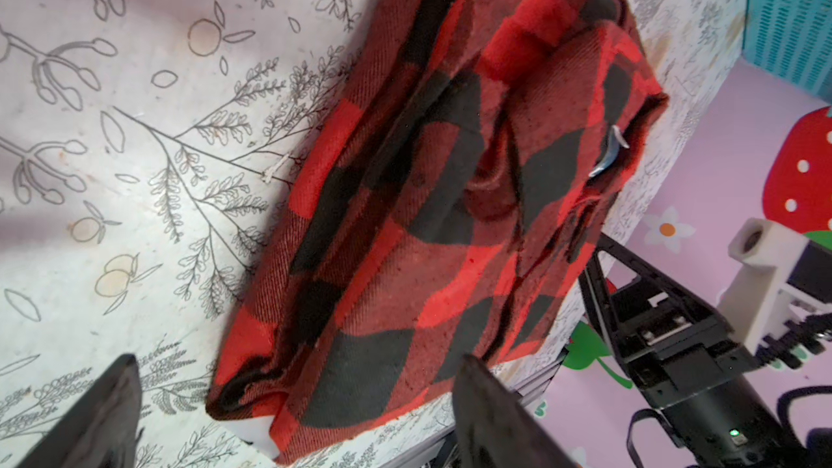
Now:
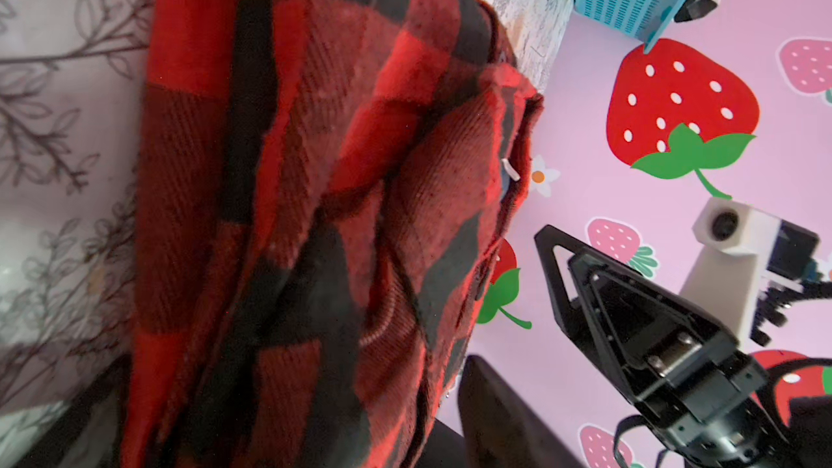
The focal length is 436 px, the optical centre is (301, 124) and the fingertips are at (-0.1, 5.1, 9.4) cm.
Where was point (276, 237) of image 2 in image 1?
[447, 57]
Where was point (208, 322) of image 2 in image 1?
[393, 103]
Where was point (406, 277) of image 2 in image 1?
[515, 149]
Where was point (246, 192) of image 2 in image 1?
[427, 43]
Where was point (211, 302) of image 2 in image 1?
[396, 94]
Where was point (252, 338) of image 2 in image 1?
[421, 113]
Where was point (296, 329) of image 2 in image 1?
[446, 117]
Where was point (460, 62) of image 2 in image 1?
[585, 23]
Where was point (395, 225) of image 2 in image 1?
[514, 107]
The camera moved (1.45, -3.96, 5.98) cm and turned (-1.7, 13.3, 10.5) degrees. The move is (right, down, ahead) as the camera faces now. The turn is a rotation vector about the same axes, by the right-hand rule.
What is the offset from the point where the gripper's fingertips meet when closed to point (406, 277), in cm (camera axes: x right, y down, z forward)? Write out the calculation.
Same point in image 1: (515, 149)
Lens distortion: small
Corrected for the turn = (515, 149) rotated by (1.7, -13.3, -10.5) degrees = (401, 107)
Parallax in y = 107 - 277 = -170 px
Pixels from centre = 107 - 124 = -17 px
Depth = (focal length · move down - pixels from centre · move ahead) / parallax = (436 · (-3.96) - (-17) · 5.98) / (-170) = (-1726.56 - (-101.66)) / (-170) = -1624.9 / (-170) = 9.6 cm
Right of the camera ≈ 2.3 cm
Down from the camera ≈ 3.2 cm
From the fingertips = (right, down, depth) - fingertips = (2.3, 3.2, 9.6) - (-0.1, 5.1, 9.4) = (2.4, -1.9, 0.2) cm
Would the fingertips close on that exact spot? maybe
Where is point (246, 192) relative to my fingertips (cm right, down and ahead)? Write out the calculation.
Same point in image 1: (427, 43)
Lens distortion: small, but non-square pixels can throw off triangulation
Depth ≈ 7.5 cm
Right of the camera = (x - centre x) · depth / focal length = (246 - 301) · 7.5 / 436 = -0.9 cm
Down from the camera = (y - centre y) · depth / focal length = (192 - 124) · 7.5 / 436 = 1.2 cm
From the fingertips = (right, down, depth) - fingertips = (-0.9, 1.2, 7.5) - (-0.1, 5.1, 9.4) = (-0.8, -3.9, -1.9) cm
Would the fingertips close on that exact spot? no
